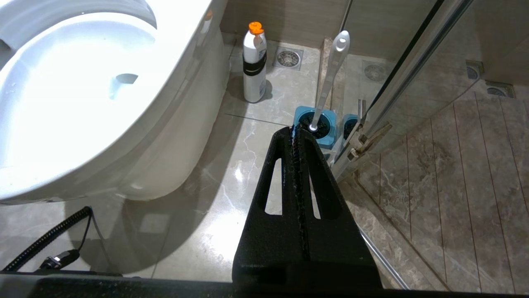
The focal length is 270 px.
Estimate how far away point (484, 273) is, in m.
0.622
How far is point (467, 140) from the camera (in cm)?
79.7
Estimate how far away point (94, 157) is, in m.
0.334
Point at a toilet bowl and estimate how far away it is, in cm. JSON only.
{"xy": [83, 95], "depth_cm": 55.9}
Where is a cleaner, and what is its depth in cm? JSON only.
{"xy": [254, 62], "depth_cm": 69.9}
